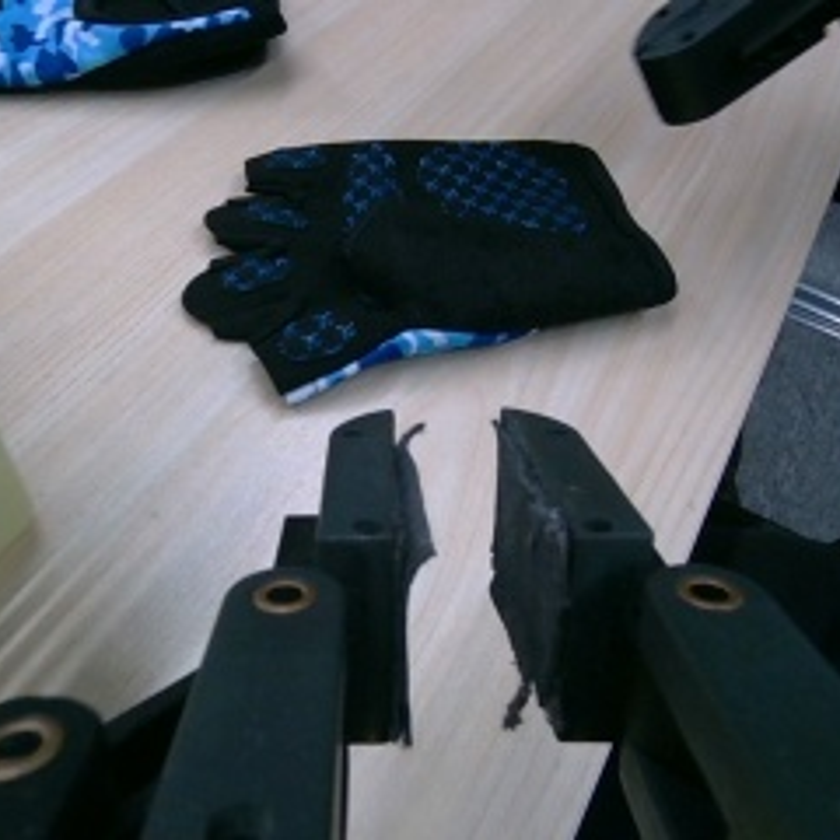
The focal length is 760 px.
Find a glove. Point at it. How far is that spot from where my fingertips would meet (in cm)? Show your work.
Where the fingertips would meet: at (453, 470), depth ≈ 11.4 cm
Glove: at (421, 246), depth ≈ 20.1 cm
Ahead = object depth − fingertip depth = 20.1 − 11.4 = 8.7 cm
Right of the fingertips ≈ -0.1 cm
Down from the fingertips ≈ -5.3 cm
Straight-line distance = √(ahead² + right² + down²) = √(8.7² + (-0.1)² + (-5.3)²) = 10.2 cm
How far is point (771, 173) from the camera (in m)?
0.265
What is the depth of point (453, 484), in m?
0.177
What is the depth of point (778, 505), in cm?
103.1
